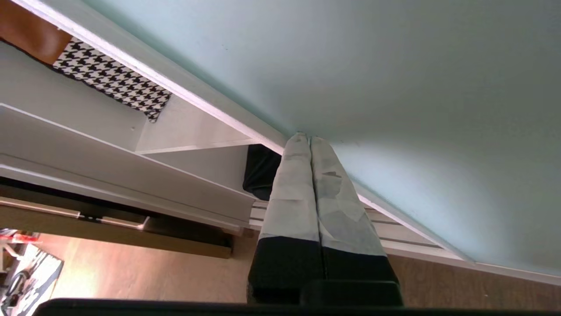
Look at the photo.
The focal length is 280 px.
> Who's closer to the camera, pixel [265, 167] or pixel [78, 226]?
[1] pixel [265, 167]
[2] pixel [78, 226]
2
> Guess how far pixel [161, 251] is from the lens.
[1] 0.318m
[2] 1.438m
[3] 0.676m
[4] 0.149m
2
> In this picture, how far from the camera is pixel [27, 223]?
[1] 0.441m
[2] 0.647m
2
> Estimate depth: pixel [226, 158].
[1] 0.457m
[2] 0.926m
2
